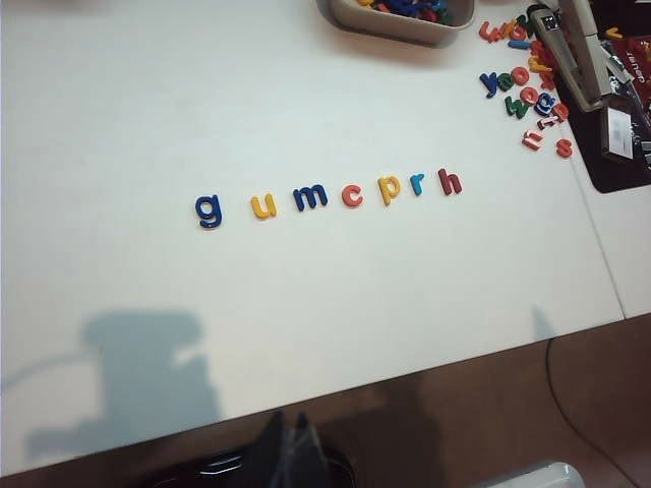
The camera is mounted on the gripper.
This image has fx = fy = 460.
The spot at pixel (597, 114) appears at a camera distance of 24.8 in.
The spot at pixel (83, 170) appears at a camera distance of 17.3 in.
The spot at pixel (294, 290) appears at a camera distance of 18.1 in.
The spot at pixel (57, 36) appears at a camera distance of 18.4 in.
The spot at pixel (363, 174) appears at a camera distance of 20.3 in.
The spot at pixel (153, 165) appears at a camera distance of 18.0 in.
